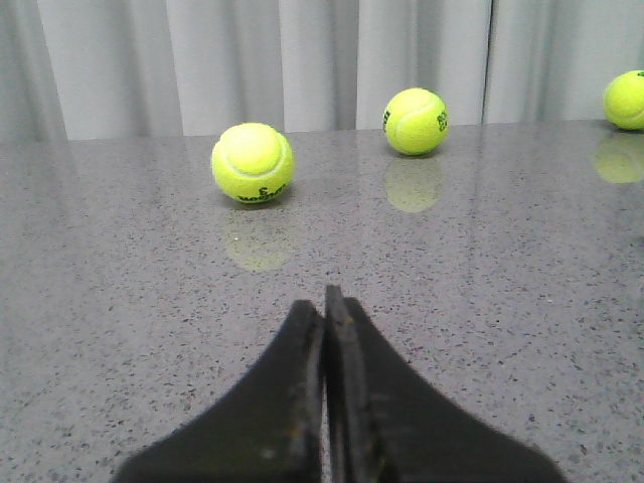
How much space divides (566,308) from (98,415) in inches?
9.20

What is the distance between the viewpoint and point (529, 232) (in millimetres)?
347

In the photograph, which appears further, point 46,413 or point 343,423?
point 46,413

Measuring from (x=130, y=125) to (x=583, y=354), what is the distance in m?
0.609

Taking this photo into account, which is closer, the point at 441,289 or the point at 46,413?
the point at 46,413

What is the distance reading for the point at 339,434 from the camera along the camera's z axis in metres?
0.094

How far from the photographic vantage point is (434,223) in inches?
14.57

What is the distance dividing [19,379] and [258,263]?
14.5 cm

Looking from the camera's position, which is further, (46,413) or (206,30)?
(206,30)

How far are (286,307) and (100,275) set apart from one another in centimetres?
13.5

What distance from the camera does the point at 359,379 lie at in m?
0.081

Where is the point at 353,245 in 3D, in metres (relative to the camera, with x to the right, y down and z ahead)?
(0.022, 0.018, 0.346)

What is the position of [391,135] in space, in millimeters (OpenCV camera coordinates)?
(72, -88, 516)

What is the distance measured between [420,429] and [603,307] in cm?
23.9

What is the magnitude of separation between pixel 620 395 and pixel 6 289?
1.128 feet

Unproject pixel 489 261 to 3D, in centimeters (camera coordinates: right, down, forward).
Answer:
(10.6, 2.7, 31.5)

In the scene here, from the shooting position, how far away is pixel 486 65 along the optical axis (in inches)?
24.60

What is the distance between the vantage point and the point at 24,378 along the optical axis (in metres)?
0.237

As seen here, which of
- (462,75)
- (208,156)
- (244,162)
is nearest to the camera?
(244,162)

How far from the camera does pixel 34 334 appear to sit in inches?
10.59

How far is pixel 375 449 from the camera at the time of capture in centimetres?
6.5

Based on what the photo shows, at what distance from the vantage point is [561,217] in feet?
1.208

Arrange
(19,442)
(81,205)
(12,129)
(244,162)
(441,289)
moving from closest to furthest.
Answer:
(19,442), (441,289), (244,162), (81,205), (12,129)
